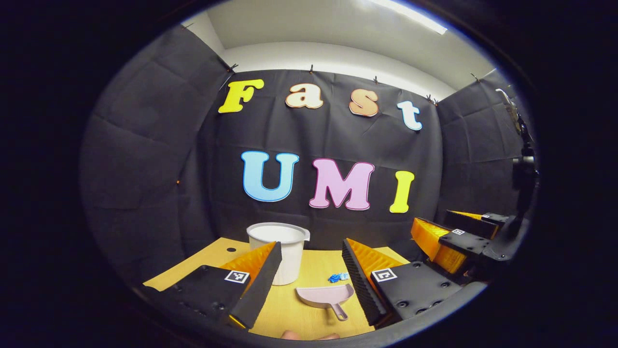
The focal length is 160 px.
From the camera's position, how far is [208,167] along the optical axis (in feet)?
2.78

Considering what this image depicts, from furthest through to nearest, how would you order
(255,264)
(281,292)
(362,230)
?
1. (362,230)
2. (281,292)
3. (255,264)

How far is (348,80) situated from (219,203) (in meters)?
1.44

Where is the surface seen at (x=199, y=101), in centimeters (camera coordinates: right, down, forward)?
(-70.3, -55.3, 69.4)

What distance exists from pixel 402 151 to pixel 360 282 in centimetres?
116.4

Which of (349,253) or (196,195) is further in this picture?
(196,195)

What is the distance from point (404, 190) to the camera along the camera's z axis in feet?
3.14

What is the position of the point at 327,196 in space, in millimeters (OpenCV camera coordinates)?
(108, 134, 895)

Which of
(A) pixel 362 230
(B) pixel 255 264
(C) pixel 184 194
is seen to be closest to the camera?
(B) pixel 255 264

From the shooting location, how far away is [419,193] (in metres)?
0.97

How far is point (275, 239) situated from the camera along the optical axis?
583mm

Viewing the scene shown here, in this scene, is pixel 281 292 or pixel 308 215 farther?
pixel 308 215

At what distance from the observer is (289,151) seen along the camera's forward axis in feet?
3.01

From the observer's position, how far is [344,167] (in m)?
0.92

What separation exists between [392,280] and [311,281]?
0.62 m

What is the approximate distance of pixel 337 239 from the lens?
88.5cm

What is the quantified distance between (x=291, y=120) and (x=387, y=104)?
0.82 meters

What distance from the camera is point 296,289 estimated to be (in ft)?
1.42

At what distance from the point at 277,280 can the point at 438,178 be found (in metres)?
1.46

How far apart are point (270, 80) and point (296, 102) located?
0.36m

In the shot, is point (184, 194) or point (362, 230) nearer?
point (184, 194)

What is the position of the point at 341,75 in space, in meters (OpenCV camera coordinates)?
(0.279, -0.993, 1.039)

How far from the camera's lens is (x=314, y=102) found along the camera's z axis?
3.190 ft
